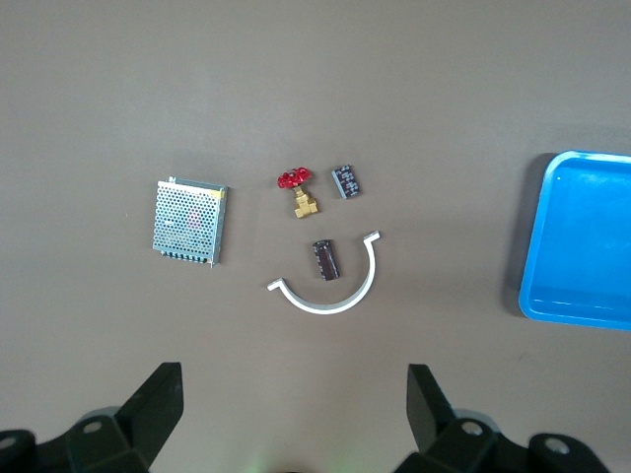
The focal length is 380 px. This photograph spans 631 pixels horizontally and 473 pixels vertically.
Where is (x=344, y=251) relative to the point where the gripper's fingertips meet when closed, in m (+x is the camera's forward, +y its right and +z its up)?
(0.463, 0.053, 0.044)

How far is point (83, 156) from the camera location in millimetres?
622

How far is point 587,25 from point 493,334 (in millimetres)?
487

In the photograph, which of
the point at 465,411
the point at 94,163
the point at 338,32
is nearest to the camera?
the point at 338,32

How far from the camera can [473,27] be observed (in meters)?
0.556

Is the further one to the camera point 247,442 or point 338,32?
point 247,442

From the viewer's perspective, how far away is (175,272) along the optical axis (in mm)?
650

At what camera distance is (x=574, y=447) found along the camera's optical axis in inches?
3.69

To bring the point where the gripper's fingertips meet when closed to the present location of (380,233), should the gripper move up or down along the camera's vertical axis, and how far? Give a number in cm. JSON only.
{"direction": "up", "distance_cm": 7.5}

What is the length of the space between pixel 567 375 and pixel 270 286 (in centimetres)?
52.6

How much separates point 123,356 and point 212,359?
0.163m

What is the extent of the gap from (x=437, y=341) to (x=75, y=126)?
2.279 feet

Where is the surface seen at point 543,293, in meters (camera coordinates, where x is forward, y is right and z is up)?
(0.619, 0.367, -0.086)

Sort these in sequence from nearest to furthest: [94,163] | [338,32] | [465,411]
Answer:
[338,32] < [94,163] < [465,411]

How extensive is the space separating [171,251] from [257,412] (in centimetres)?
32.8

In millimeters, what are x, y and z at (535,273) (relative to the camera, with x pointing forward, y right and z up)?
(614, 351, -53)

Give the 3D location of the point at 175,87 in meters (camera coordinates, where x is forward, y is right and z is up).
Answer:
(0.594, -0.223, 0.240)

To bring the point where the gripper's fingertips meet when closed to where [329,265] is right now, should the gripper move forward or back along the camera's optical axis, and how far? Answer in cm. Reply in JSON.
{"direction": "forward", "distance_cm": 44.8}

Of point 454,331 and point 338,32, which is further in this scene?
point 454,331

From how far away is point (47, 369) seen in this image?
0.696 meters

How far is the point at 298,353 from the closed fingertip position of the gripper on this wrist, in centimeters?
51.8

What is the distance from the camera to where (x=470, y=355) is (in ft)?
2.124

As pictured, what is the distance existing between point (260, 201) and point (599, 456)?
738 millimetres

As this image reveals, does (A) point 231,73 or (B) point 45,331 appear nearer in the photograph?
(A) point 231,73

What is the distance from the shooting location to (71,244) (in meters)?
0.651

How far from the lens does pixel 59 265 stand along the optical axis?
0.659 metres

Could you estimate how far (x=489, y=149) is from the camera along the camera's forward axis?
58.5 centimetres
